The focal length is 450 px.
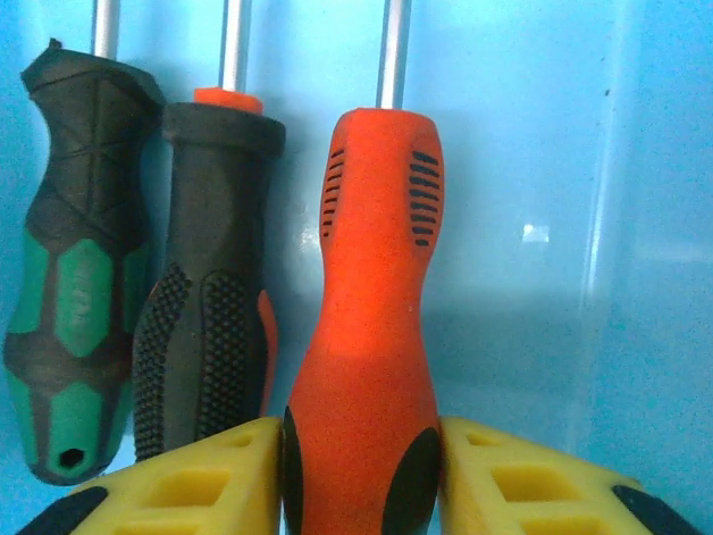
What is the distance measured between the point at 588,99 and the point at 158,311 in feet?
0.326

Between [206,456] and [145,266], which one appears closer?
[206,456]

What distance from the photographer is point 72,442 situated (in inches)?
4.00

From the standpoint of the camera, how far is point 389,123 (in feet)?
0.256

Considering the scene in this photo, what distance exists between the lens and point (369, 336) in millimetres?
75

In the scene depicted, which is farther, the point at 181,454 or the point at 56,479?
the point at 56,479

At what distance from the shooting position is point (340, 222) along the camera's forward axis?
3.10 inches

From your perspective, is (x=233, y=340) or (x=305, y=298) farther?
(x=305, y=298)

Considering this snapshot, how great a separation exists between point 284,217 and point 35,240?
53 millimetres

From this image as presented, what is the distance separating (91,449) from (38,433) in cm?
1.2

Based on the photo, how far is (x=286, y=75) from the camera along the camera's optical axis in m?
0.102

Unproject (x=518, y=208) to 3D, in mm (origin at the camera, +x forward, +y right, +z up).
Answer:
(99, 36, 13)

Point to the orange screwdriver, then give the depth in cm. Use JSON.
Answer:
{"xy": [372, 278], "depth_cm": 7.6}

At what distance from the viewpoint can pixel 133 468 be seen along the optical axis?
0.069 metres

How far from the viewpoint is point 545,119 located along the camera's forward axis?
0.311ft

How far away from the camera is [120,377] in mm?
103

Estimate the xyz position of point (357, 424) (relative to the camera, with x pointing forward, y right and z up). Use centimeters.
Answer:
(7.3, 0.0, -2.6)

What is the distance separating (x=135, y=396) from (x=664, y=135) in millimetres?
123
